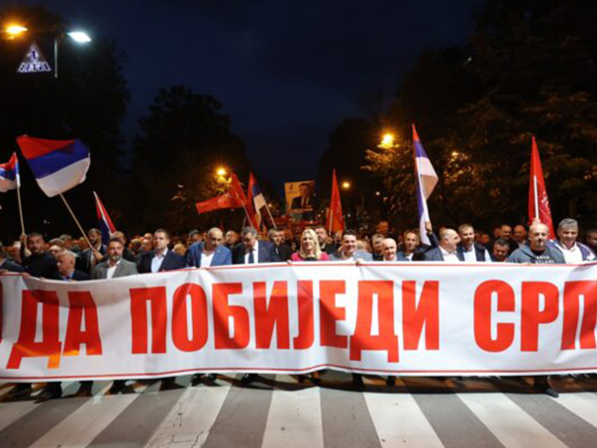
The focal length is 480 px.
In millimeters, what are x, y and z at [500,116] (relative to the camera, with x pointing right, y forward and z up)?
(6538, 15264, 3473)

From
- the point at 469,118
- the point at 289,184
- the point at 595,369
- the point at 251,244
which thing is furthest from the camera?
the point at 289,184

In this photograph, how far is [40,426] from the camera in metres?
4.78

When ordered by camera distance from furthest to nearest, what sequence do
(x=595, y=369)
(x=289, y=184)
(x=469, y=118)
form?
(x=289, y=184) > (x=469, y=118) > (x=595, y=369)

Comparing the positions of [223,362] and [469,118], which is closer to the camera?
[223,362]

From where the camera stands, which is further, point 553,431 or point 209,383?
point 209,383

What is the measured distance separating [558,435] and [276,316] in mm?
2976

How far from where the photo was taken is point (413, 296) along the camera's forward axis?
5343mm

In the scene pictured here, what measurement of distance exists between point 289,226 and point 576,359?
691 inches

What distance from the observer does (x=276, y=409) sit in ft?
16.2

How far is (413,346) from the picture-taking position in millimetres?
5254

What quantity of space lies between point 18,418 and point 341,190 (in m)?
54.1

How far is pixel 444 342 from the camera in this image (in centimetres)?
524

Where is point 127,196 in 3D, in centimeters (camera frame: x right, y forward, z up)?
(-1253, 3549, 199)

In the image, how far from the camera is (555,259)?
5.67 meters

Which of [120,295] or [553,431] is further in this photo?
[120,295]

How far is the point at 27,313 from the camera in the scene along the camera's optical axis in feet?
18.5

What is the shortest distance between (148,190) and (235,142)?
18.5 meters

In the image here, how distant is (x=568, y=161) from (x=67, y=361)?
13.4m

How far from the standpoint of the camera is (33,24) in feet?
101

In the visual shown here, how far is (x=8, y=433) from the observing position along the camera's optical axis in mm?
4659

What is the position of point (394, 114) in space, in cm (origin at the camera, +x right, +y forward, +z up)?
(494, 2441, 562)

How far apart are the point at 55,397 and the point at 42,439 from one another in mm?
1161
